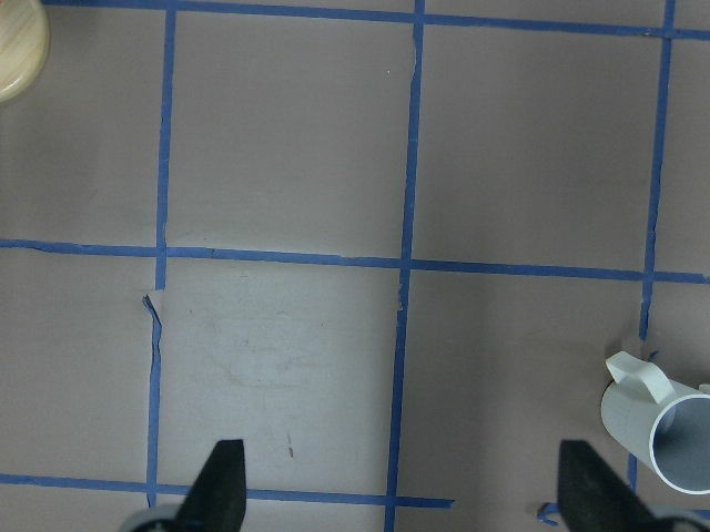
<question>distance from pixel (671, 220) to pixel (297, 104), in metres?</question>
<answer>0.382 m</answer>
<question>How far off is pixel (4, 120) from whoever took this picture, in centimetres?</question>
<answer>49.7 cm</answer>
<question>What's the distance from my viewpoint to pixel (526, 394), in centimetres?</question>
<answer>51.1 cm</answer>
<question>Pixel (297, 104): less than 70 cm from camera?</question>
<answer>yes</answer>
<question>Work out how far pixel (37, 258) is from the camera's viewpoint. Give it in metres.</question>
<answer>0.503 m</answer>
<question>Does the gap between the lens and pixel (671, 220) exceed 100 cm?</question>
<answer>no</answer>
